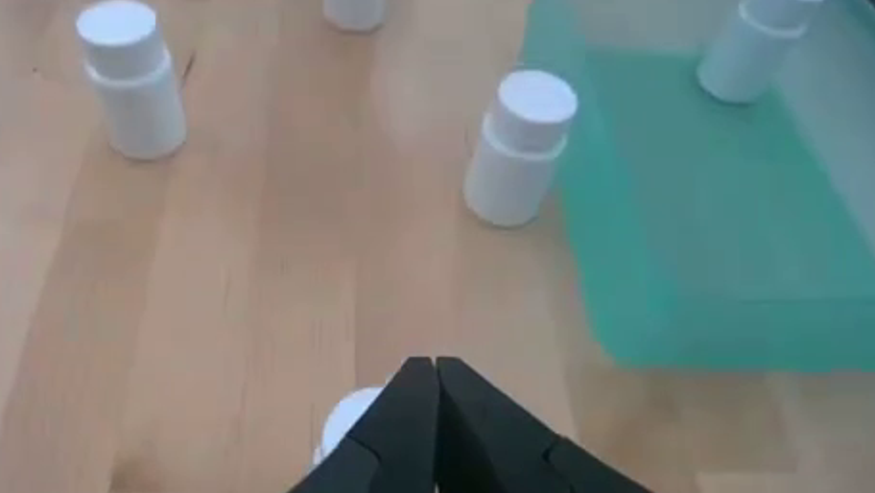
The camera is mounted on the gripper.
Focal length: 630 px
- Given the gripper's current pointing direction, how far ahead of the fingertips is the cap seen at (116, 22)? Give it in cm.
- around 20.1 centimeters
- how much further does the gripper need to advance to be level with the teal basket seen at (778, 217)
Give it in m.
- around 0.230 meters
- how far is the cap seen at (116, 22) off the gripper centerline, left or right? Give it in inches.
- 4.8 inches left
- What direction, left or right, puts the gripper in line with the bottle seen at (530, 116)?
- right
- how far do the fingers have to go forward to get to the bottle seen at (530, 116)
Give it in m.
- around 0.179 meters
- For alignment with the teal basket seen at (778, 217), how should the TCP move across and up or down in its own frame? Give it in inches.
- 8.3 inches right, 1.1 inches down
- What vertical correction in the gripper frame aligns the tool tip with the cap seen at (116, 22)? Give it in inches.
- 2.7 inches up
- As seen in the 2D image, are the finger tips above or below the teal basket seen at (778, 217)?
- below
